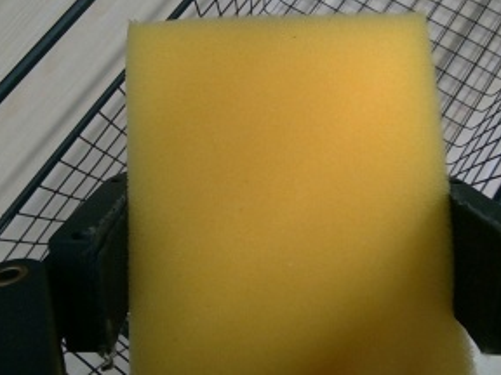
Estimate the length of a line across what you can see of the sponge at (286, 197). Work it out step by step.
True size ~ 6.6 cm
Opposite edges: (129, 200), (447, 194)
Apparent size = sqrt((447 - 129)**2 + (200 - 194)**2) = 318 px
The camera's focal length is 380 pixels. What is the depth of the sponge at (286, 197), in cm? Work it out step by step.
Depth = focal length * true size / apparent size = 380 * 6.6 / 318 = 7.9 cm
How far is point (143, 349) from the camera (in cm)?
7.5
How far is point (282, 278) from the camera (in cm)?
7.4
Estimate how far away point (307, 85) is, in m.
0.078
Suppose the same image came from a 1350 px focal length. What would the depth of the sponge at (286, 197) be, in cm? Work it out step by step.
Depth = focal length * true size / apparent size = 1350 * 6.6 / 318 = 28.0 cm
